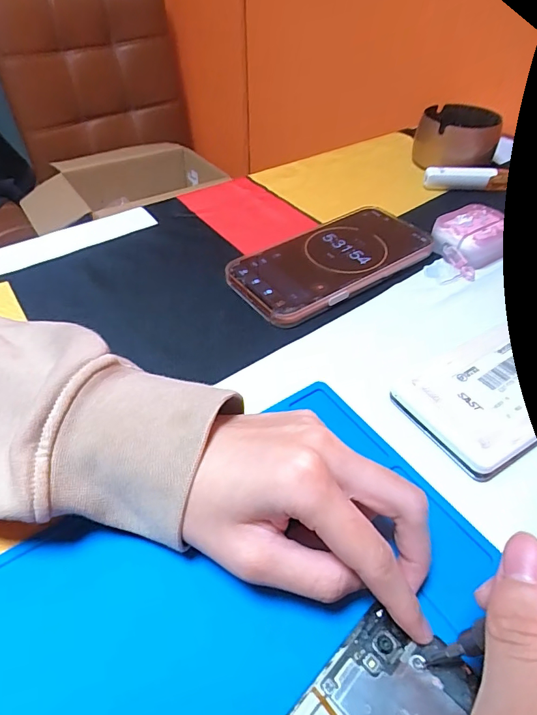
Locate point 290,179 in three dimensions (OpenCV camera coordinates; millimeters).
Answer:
(23, -190, 477)

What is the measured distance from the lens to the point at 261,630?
18.3 centimetres

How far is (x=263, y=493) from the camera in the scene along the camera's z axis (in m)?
0.16

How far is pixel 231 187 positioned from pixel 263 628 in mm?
392

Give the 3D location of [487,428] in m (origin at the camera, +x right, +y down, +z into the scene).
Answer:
(0.117, 0.038, 0.239)

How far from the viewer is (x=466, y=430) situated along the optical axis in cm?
23.9

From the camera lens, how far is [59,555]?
203mm

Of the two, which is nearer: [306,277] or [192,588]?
[192,588]

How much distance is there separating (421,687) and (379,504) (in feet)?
0.21

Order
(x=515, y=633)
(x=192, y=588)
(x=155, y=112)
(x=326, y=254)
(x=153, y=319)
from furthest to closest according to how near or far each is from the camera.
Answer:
(x=155, y=112), (x=326, y=254), (x=153, y=319), (x=192, y=588), (x=515, y=633)

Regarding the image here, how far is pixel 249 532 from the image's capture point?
0.17 metres

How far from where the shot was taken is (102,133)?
3.599 ft

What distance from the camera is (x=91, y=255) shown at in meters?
0.38

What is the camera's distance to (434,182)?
461mm

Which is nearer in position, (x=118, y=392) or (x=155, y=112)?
(x=118, y=392)

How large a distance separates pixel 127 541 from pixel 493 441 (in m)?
0.19

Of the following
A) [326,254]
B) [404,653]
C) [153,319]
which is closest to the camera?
[404,653]

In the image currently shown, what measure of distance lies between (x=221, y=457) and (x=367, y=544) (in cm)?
6.4

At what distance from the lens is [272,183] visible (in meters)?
0.48

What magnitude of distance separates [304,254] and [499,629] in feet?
0.94

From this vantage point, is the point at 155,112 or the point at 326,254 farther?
the point at 155,112

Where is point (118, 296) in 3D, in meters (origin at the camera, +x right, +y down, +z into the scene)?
(-0.112, -0.046, 0.334)

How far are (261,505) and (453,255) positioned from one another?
0.940 ft
